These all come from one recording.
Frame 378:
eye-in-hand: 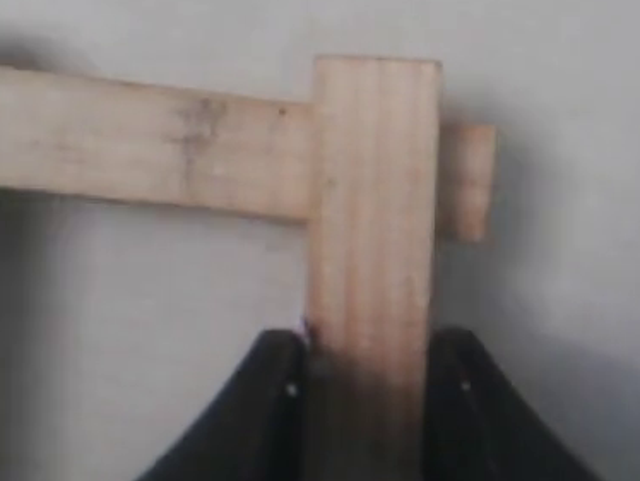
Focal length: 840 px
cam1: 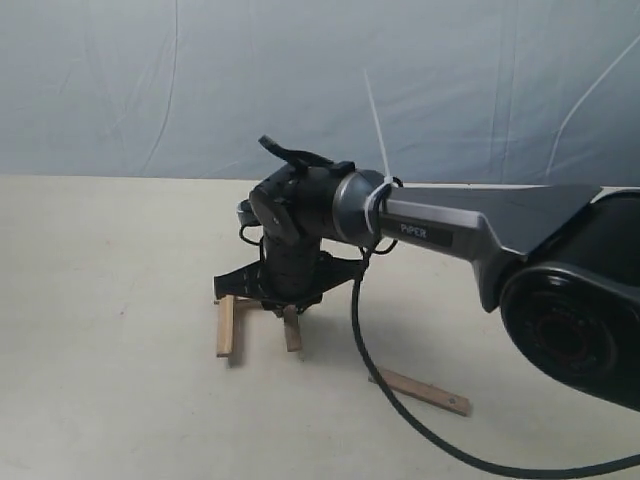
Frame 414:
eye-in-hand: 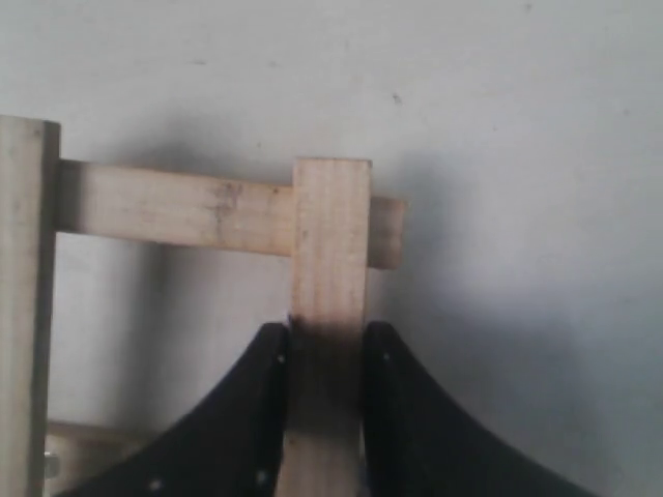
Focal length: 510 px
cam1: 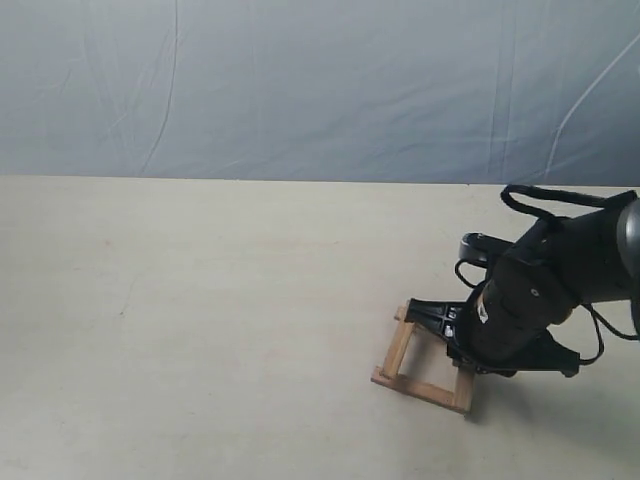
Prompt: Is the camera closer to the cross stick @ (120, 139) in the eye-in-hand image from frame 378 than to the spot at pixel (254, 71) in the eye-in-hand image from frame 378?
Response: yes

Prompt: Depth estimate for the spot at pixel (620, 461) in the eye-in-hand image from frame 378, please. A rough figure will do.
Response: 14 cm

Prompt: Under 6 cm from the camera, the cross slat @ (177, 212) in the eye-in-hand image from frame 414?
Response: no

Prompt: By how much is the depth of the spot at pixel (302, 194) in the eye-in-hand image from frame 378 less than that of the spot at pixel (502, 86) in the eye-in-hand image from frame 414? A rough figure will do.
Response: 3 cm

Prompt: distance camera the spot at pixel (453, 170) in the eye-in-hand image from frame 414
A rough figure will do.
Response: 15 cm

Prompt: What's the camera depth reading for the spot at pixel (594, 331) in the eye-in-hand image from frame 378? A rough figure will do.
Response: 14 cm

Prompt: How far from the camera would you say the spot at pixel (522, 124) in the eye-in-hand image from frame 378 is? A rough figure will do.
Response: 13 cm

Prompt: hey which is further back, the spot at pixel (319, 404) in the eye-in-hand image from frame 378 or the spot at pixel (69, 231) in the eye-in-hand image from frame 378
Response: the spot at pixel (69, 231) in the eye-in-hand image from frame 378

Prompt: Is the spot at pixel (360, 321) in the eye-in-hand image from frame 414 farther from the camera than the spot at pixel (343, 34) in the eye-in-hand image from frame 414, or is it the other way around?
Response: the spot at pixel (343, 34) in the eye-in-hand image from frame 414

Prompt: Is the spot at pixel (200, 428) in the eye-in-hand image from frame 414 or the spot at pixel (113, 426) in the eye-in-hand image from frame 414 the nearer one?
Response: the spot at pixel (200, 428) in the eye-in-hand image from frame 414

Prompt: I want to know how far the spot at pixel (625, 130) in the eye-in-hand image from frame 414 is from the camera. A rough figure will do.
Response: 14 cm

